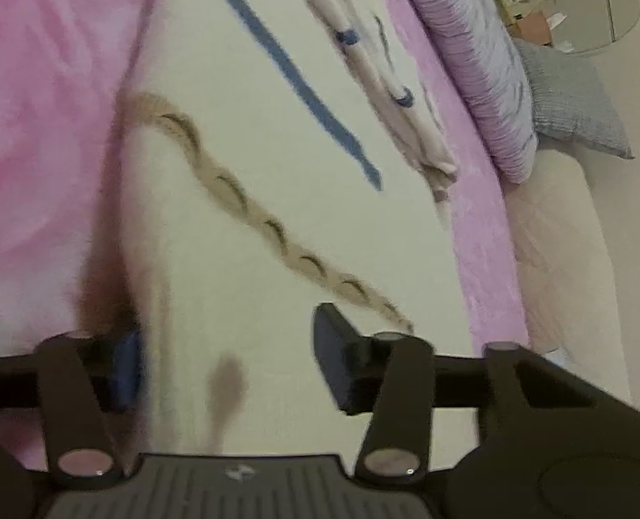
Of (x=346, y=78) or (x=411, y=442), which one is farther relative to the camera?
(x=346, y=78)

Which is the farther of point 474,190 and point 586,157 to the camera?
point 586,157

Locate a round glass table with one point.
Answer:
(594, 17)

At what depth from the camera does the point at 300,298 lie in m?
0.219

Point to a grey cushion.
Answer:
[573, 105]

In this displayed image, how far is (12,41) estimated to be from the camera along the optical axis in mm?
119

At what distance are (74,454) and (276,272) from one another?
0.147 metres

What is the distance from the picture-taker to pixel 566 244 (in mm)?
1283

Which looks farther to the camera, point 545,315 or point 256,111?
point 545,315

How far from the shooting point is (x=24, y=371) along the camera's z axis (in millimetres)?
83

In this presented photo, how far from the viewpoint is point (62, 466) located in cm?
5.9

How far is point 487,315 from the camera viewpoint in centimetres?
78.2

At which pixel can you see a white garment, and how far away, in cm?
(250, 175), 20.8 cm

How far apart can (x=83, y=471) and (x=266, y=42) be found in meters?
0.244

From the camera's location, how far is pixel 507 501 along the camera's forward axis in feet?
0.189

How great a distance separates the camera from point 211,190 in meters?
0.177

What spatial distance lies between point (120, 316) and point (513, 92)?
1270mm

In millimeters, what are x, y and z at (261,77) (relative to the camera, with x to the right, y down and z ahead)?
(-27, -88, 240)

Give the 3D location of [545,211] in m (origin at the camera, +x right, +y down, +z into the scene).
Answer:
(0.625, -0.114, 1.343)
